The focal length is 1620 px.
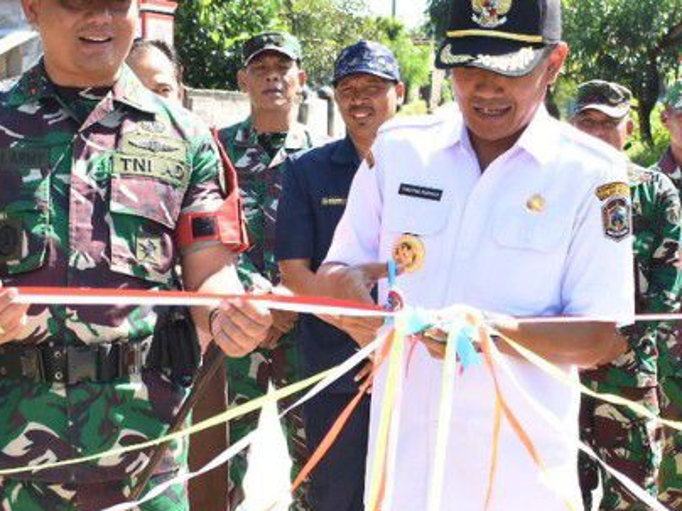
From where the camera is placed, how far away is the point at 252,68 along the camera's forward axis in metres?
6.20

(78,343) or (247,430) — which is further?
(247,430)

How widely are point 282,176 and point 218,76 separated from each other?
27.3 meters

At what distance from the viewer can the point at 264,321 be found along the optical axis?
3.56 m

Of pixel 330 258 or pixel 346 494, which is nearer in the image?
pixel 330 258

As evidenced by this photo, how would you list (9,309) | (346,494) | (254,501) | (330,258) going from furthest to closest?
(254,501), (346,494), (330,258), (9,309)

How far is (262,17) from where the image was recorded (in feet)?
110

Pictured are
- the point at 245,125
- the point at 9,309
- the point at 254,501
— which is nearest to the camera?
the point at 9,309

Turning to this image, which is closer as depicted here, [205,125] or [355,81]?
[205,125]

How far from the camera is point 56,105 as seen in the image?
12.3 feet

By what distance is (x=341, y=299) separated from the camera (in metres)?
3.78

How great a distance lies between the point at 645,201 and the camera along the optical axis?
6.38 meters

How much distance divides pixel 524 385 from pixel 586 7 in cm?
3767

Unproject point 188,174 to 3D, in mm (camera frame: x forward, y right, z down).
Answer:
(3805, -356, -188)

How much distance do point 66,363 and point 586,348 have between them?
114cm

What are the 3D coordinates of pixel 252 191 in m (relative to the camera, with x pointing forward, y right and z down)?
(6.25, -0.34, -0.24)

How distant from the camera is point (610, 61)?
131ft

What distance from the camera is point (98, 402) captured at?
3.61m

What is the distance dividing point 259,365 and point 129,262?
8.53ft

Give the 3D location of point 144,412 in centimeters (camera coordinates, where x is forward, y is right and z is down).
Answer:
(367, -45, 36)

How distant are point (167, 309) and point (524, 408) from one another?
33.3 inches

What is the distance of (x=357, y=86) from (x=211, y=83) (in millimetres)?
27509

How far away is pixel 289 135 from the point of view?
21.2 feet
